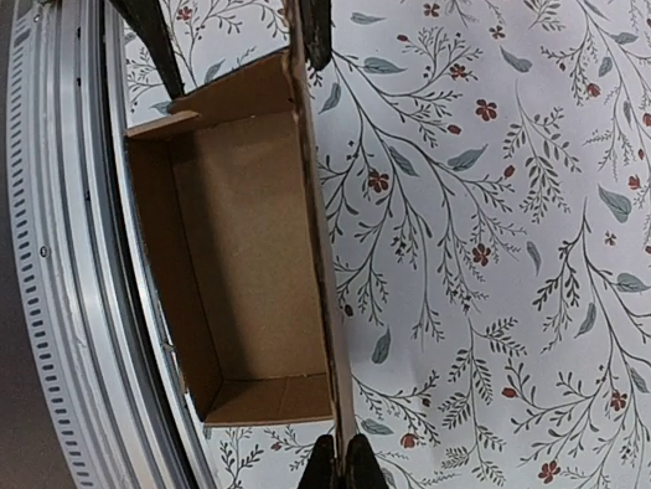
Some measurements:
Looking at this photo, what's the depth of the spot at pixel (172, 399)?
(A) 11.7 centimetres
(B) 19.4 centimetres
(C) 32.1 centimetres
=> (C)
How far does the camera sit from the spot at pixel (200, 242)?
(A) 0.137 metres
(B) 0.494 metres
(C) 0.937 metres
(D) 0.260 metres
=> (D)
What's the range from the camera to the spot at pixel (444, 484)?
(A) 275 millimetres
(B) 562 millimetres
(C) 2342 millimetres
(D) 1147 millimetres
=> (A)
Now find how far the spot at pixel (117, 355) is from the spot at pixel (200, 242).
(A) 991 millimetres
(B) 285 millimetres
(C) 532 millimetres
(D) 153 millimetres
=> (D)
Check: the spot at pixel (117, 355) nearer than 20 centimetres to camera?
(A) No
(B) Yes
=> (A)
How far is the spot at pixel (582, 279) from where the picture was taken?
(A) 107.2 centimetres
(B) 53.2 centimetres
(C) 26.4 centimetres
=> (C)
